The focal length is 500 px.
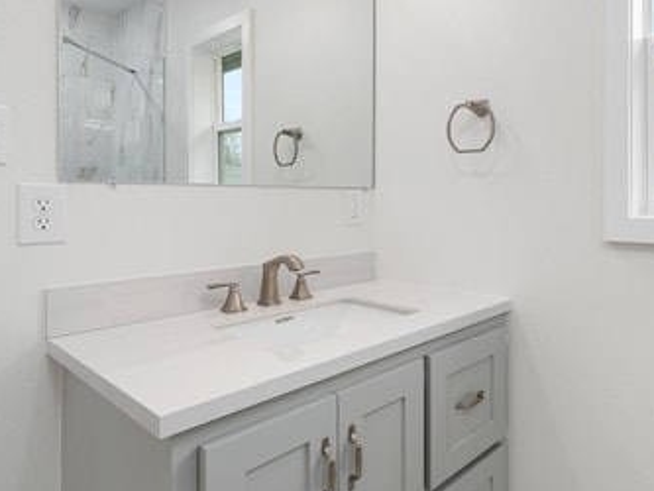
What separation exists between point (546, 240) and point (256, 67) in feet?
3.11

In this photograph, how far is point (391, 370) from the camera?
3.51 feet

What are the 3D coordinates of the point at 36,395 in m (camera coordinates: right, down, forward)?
(-0.57, 0.30, 1.21)

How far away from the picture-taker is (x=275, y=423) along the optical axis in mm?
890

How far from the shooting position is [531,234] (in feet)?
4.25

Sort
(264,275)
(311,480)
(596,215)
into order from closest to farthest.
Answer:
(311,480), (596,215), (264,275)

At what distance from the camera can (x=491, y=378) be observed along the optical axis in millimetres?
1324

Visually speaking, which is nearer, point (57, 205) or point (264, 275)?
point (57, 205)

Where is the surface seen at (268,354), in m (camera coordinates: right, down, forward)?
(-0.10, 0.20, 1.01)

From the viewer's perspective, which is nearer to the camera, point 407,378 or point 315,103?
point 407,378

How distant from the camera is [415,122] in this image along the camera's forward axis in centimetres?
158

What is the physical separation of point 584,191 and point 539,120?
0.23m

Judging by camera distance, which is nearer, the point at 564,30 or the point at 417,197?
the point at 564,30

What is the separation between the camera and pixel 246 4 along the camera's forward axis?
4.61 ft

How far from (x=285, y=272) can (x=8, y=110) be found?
2.48 feet

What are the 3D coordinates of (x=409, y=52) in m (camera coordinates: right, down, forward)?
(0.28, -0.65, 1.58)

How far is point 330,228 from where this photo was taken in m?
1.66

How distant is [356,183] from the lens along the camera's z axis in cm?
170

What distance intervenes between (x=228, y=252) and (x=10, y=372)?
504mm

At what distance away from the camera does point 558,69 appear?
1.19 meters

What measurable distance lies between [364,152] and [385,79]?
0.87 ft

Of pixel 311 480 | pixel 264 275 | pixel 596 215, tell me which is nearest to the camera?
pixel 311 480

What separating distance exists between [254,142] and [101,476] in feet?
2.75
